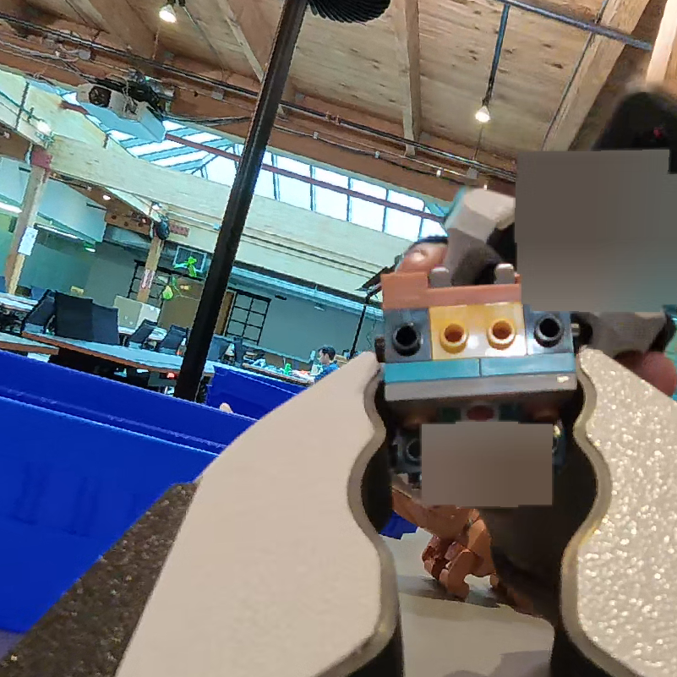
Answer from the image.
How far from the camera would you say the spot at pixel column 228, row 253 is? Approx. 166.3 centimeters
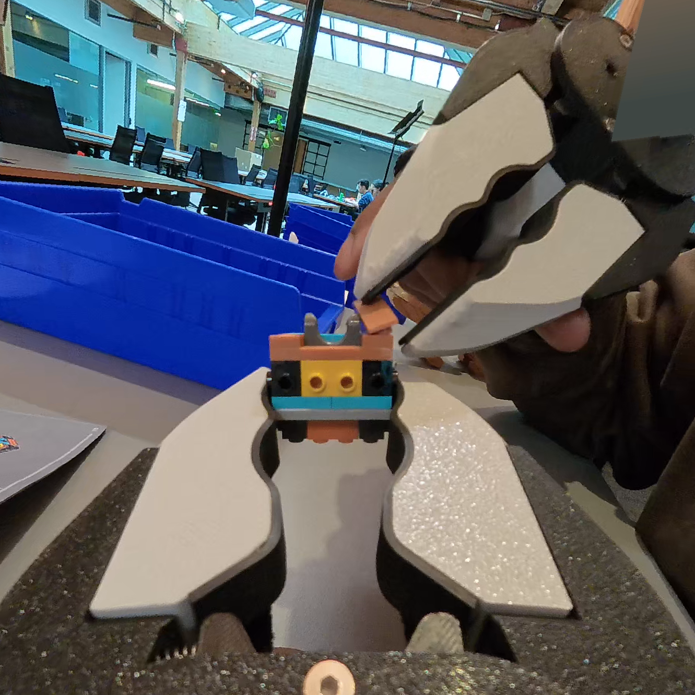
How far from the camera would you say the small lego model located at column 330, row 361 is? Approx. 10.9 centimeters
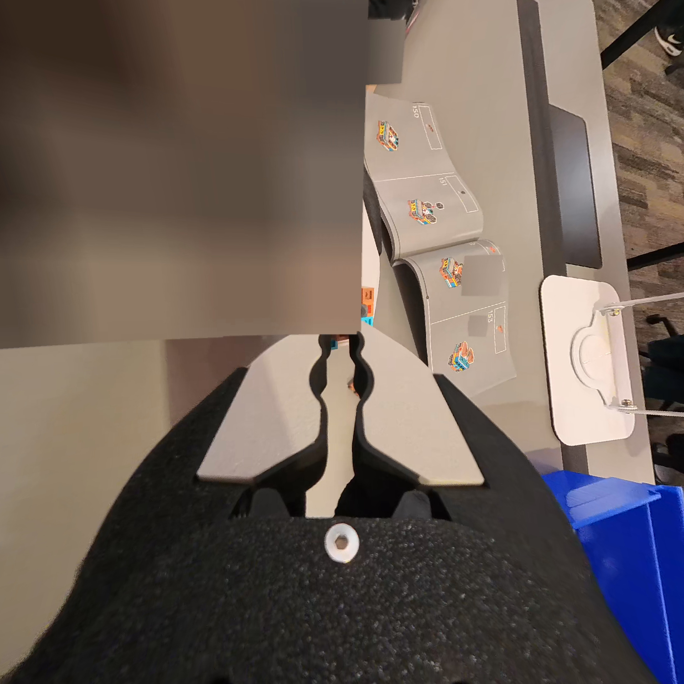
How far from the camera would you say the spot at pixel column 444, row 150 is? Approx. 35.5 centimeters
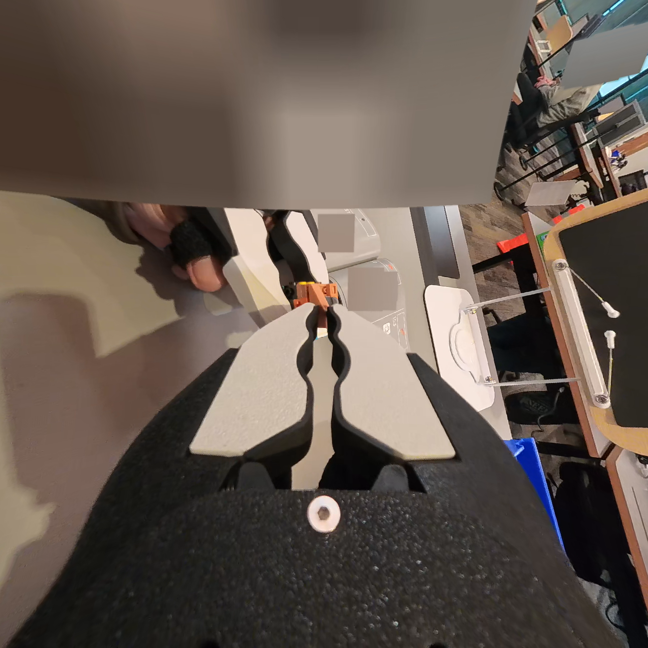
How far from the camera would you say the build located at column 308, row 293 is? Approx. 14.9 centimeters
